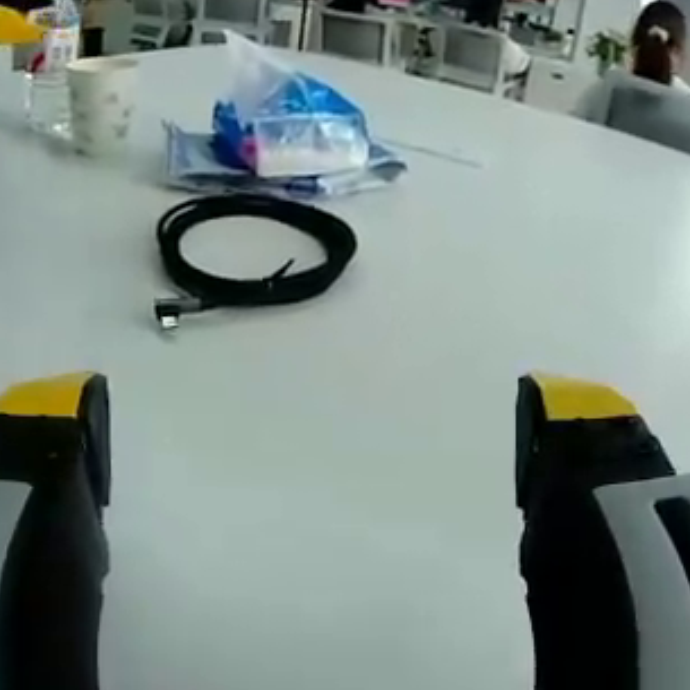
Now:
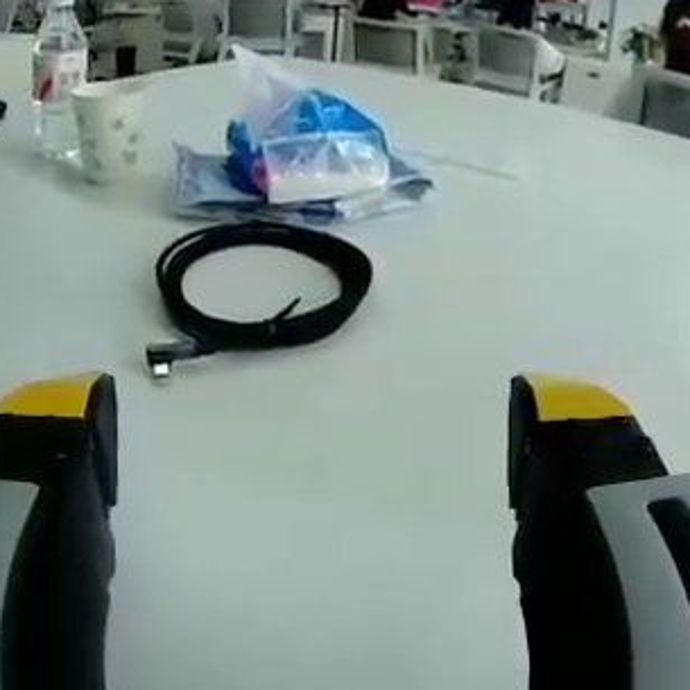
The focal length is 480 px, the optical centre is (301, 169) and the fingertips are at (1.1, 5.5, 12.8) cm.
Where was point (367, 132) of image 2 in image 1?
[349, 115]
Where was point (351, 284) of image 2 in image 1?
[336, 252]
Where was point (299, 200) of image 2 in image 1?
[285, 175]
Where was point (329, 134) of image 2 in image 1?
[314, 115]
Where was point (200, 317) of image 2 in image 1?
[199, 276]
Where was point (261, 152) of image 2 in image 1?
[251, 129]
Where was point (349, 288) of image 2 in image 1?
[334, 255]
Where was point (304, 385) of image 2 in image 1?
[300, 338]
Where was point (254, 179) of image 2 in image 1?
[241, 155]
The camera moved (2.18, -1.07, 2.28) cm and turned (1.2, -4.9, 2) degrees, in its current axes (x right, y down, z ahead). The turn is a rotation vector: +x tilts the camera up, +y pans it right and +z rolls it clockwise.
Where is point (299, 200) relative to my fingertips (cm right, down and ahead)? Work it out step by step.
In image 1: (285, 175)
Lens distortion: small
Corrected for the turn = (285, 175) rotated by (-1.2, 4.9, -2) degrees = (326, 185)
Parallax in x = 326 - 299 = 27 px
Pixels from centre = 326 - 301 = 25 px
Depth = (focal length · move right - pixels from centre · move ahead) / parallax = (480 · 2.18 - 25 · 2.28) / 27 = (1046.4 - 57) / 27 = 989.4 / 27 = 36.6 cm
Right of the camera = (x - centre x) · depth / focal length = (299 - 301) · 36.6 / 480 = -0.2 cm
Down from the camera = (y - centre y) · depth / focal length = (200 - 169) · 36.6 / 480 = 2.4 cm
Offset = (right, down, depth) - fingertips = (-0.2, 2.4, 36.6) - (1.1, 5.5, 12.8) = (-1.3, -3.1, 23.8) cm
Is that point where the fingertips would close? no
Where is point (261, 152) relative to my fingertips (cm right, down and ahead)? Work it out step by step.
In image 1: (251, 129)
Lens distortion: small
Corrected for the turn = (251, 129) rotated by (-1.2, 4.9, -2) degrees = (291, 140)
Parallax in x = 291 - 261 = 30 px
Pixels from centre = 291 - 301 = -10 px
Depth = (focal length · move right - pixels from centre · move ahead) / parallax = (480 · 2.18 - (-10) · 2.28) / 30 = (1046.4 - (-22.8)) / 30 = 1069.2 / 30 = 35.6 cm
Right of the camera = (x - centre x) · depth / focal length = (261 - 301) · 35.6 / 480 = -3.0 cm
Down from the camera = (y - centre y) · depth / focal length = (152 - 169) · 35.6 / 480 = -1.3 cm
Offset = (right, down, depth) - fingertips = (-3.0, -1.3, 35.6) - (1.1, 5.5, 12.8) = (-4.1, -6.8, 22.8) cm
Is that point where the fingertips would close? no
